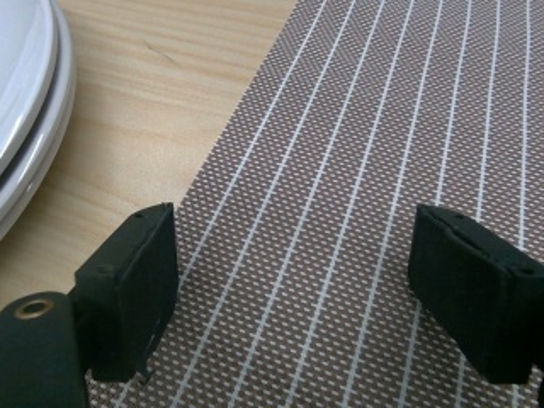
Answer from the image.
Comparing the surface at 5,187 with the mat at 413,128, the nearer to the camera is the surface at 5,187.
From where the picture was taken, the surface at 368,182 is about 12 cm away.
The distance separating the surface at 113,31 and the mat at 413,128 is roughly 13 cm.
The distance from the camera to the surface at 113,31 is 16 cm.
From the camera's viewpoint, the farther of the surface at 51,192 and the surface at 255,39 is the surface at 255,39.
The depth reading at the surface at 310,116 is 14 cm.
